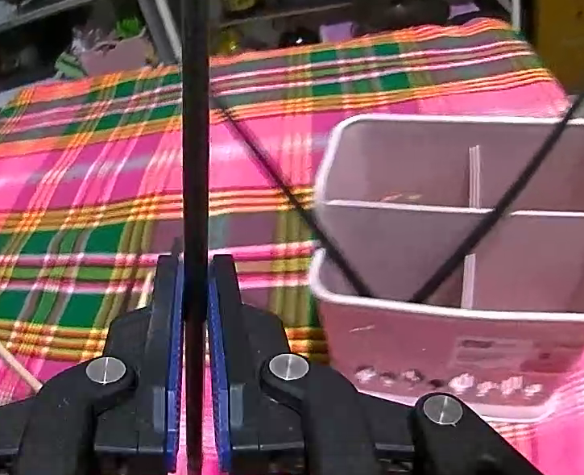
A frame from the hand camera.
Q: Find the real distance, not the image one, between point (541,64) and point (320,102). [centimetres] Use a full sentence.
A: The real-world distance between point (541,64) and point (320,102) is approximately 26.5 centimeters.
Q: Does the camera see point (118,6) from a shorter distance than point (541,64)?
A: no
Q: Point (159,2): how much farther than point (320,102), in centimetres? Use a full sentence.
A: Relative to the camera, point (159,2) is deeper than point (320,102) by 64.5 centimeters.
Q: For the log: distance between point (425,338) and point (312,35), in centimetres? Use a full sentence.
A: Measured point to point, point (425,338) and point (312,35) are 150.2 centimeters apart.
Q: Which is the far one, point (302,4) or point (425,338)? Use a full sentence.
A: Of point (302,4) and point (425,338), the more distant from the viewpoint is point (302,4).
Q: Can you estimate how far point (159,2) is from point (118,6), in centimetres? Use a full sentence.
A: Measured in 3D, the distance from point (118,6) to point (159,2) is 14.0 centimeters.
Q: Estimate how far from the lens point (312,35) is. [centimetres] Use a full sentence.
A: Judging by eye, point (312,35) is 155.0 centimeters from the camera.
